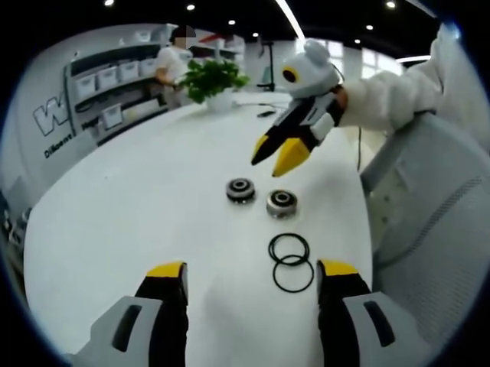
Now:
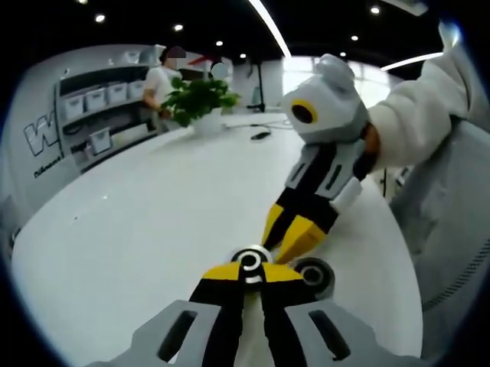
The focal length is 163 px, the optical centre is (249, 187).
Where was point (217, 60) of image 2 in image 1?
[228, 38]
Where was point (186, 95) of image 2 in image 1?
[201, 77]
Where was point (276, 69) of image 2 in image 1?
[288, 50]
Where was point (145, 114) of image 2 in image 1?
[156, 90]
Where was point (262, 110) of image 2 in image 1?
[272, 89]
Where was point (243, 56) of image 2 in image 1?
[255, 35]
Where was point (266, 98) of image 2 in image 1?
[276, 78]
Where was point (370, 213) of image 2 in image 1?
[340, 176]
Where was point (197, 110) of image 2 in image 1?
[211, 89]
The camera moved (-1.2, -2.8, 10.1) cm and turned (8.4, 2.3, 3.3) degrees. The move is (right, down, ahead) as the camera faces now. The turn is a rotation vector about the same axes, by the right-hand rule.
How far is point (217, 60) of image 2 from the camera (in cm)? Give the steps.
In image 1: (228, 38)
Lens distortion: too large to triangulate
Depth by eye ≈ 328.1 cm
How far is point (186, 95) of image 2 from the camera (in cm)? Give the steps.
In image 1: (201, 77)
Lens distortion: too large to triangulate
Depth by eye ≈ 56.6 cm
